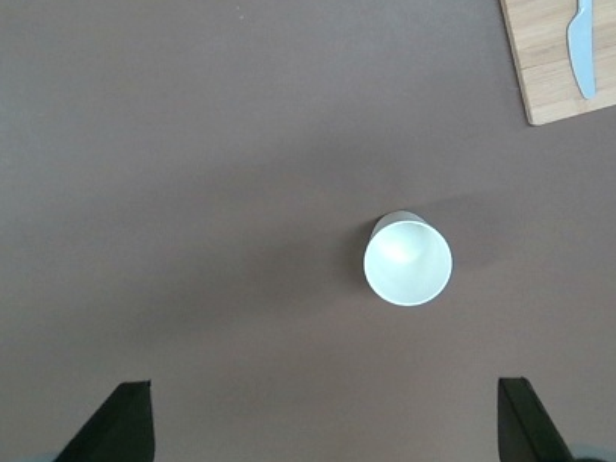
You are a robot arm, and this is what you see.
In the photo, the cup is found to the right of the gripper.
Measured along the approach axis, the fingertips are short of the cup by 40 centimetres.
